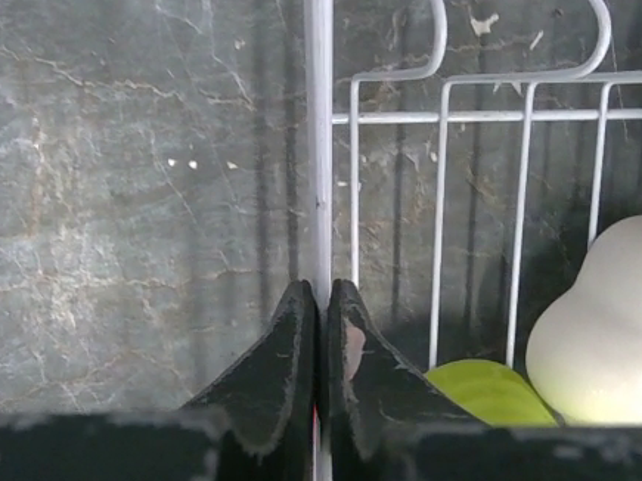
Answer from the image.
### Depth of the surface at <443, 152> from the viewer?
0.242 m.

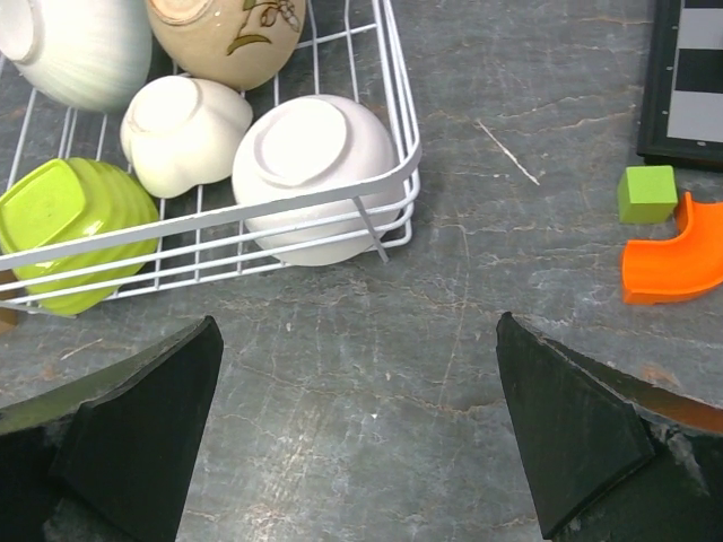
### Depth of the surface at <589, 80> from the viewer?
0.342 m.

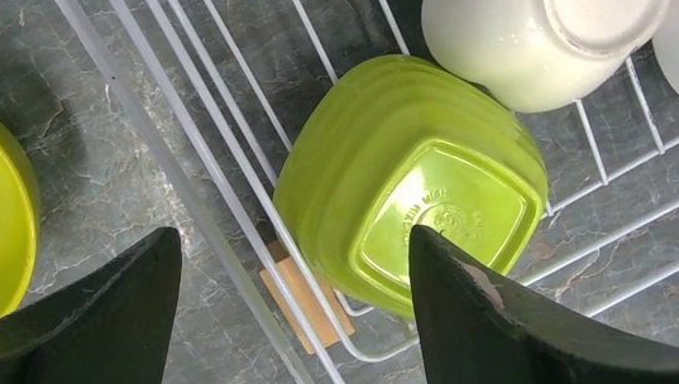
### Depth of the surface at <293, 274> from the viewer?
0.242 m.

